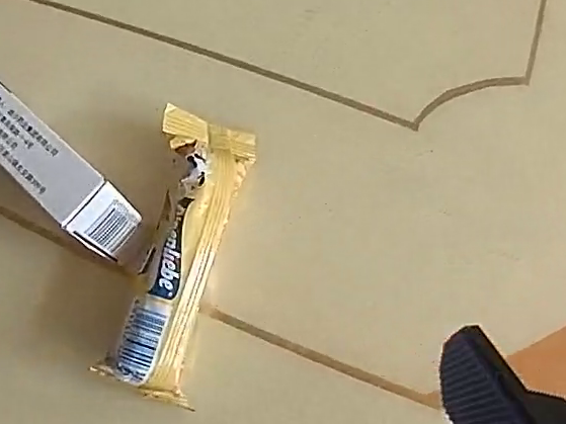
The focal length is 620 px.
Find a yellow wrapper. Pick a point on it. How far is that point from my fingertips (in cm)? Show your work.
Where the fingertips would meet: pixel (213, 336), depth: about 12.9 cm
Yellow wrapper: pixel (151, 355), depth: about 20.3 cm
Forward = object depth - fingertip depth = 20.3 - 12.9 = 7.4 cm
Right of the fingertips: about -2.0 cm
Down from the fingertips: about 2.8 cm
Straight-line distance = sqrt(forward^2 + right^2 + down^2) = sqrt(7.4^2 + (-2.0)^2 + 2.8^2) = 8.2 cm
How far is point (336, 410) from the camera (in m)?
0.211
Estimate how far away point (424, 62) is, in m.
0.254
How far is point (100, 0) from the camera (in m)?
0.291
